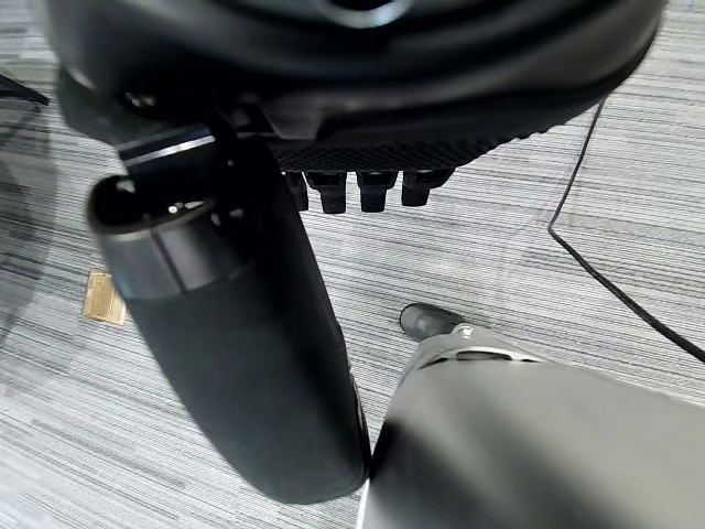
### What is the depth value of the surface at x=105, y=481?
27.8 in

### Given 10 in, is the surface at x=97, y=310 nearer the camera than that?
no

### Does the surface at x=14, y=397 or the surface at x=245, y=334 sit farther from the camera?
the surface at x=14, y=397

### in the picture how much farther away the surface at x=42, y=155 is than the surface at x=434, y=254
8.6 in

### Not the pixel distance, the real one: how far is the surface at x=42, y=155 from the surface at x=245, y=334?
44.2 in

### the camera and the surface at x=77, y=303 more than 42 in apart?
no

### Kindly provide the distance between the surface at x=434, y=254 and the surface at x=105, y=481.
32.9 in

